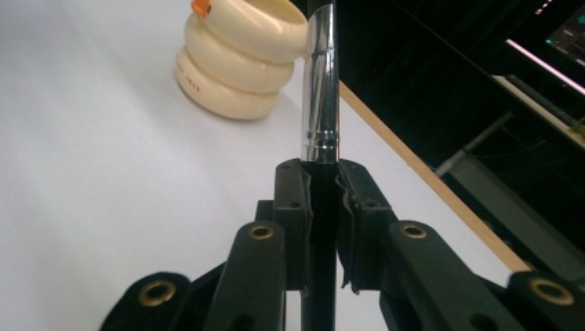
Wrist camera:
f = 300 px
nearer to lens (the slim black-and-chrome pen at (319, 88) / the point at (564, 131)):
the slim black-and-chrome pen at (319, 88)
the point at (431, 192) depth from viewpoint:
15.1 inches
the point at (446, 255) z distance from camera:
2.4 inches
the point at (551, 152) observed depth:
54.1 inches
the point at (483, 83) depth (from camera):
37.7 inches
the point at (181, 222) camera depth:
7.4 inches
